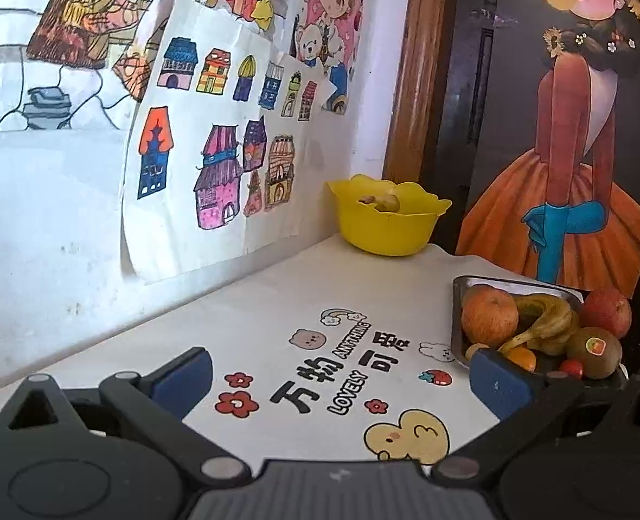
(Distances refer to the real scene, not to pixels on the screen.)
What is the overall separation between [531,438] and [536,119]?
107.1cm

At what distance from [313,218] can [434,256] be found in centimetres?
24.5

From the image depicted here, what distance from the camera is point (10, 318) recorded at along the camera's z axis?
22.6cm

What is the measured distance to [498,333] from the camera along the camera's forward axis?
0.389m

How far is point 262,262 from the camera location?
56.7cm

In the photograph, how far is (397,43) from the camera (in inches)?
29.50

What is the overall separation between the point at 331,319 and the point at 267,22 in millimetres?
361

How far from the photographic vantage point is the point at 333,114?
0.683m

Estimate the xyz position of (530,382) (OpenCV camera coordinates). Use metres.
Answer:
(0.056, 0.033, 0.094)

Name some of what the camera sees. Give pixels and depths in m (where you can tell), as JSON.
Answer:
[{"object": "red apple", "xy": [605, 312], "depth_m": 0.377}, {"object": "sticker", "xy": [594, 350], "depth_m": 0.340}, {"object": "yellow bowl", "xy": [385, 224], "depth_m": 0.652}, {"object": "brown banana", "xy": [544, 320], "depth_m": 0.388}, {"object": "metal tray", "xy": [459, 305]}]

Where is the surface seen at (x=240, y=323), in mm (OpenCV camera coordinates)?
(-81, 65, 399)

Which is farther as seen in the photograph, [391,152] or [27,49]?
[391,152]

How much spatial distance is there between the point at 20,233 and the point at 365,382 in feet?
0.977

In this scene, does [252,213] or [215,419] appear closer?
[215,419]

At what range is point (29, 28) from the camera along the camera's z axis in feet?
0.581

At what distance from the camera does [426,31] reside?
0.718m

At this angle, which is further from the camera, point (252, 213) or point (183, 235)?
point (252, 213)

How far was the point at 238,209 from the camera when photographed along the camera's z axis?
472mm
